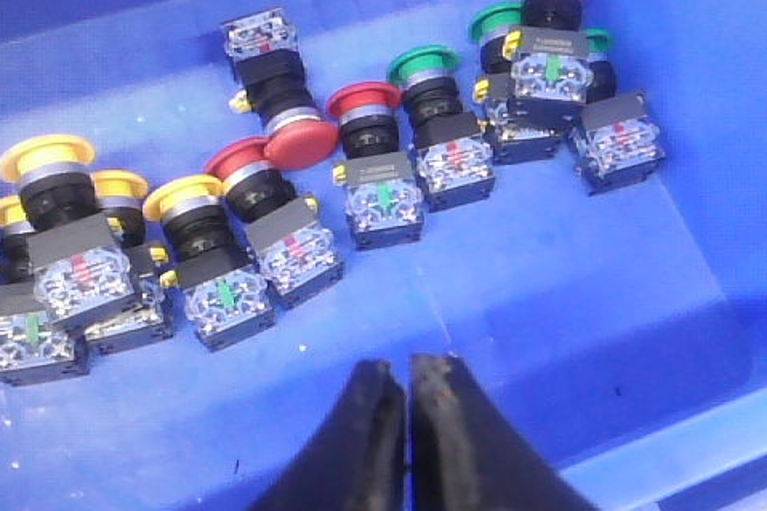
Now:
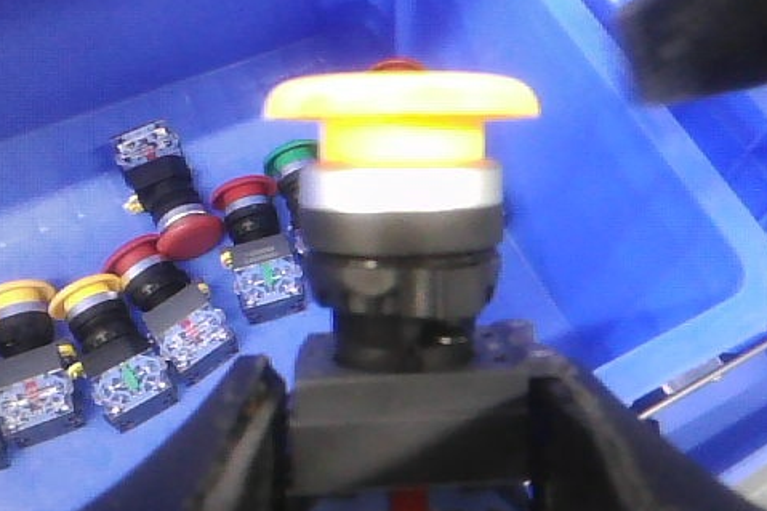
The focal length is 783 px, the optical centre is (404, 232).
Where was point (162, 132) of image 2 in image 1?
[278, 22]
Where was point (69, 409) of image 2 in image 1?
[158, 319]
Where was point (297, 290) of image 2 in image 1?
[415, 218]
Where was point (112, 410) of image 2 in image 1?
[205, 328]
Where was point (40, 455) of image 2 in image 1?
[123, 366]
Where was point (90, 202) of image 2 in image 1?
[192, 95]
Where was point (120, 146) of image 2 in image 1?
[232, 34]
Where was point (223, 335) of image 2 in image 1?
[330, 259]
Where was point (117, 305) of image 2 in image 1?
[217, 212]
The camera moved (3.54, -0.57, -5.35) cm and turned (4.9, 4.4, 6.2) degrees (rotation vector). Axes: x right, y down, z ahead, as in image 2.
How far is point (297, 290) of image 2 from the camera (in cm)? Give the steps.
Match in image 1: (415, 218)
Lens distortion: small
With the camera's turn undone = (415, 218) rotated by (-4.9, -4.4, -6.2) degrees = (357, 287)
Shift in x = 357 − 297 = 60 px
Pixels from centre = 357 − 404 = -47 px
Depth = (focal length × move right − pixels from centre × move ahead) / shift = (783 × 3.54 − (-47) × (-5.35)) / 60 = (2771.82 − 251.45) / 60 = 2520.37 / 60 = 42.0 cm
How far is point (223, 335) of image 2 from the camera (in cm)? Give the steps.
Match in image 1: (330, 259)
Lens distortion: small
With the camera's turn undone = (330, 259) rotated by (-4.9, -4.4, -6.2) degrees = (275, 338)
Shift in x = 275 − 223 = 52 px
Pixels from centre = 275 − 404 = -129 px
Depth = (focal length × move right − pixels from centre × move ahead) / shift = (783 × 3.54 − (-129) × (-5.35)) / 52 = (2771.82 − 690.15) / 52 = 2081.67 / 52 = 40.0 cm
